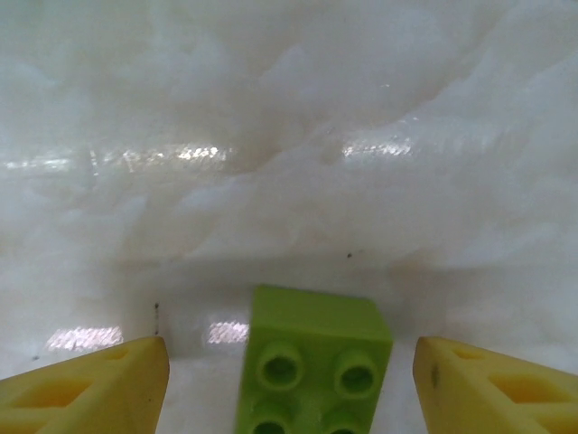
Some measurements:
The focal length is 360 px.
distance camera the counter at (289, 136)
Give it in cm. Round it.
8 cm
Find the depth of point (352, 280). Give it in cm. Round it.
9 cm
Kindly provide the distance between the counter at (289, 136) and the lime brick at (312, 357). Give it in cm. Round it.
5 cm
Is point (405, 344) farther from the camera than point (74, 35), or is it the other way around?
point (405, 344)
Distance of point (38, 127) relative to point (74, 35) (cm)? Round it.
2 cm
How far does point (254, 27) lie from the point of view of this shot (cm)? Round it.
8 cm
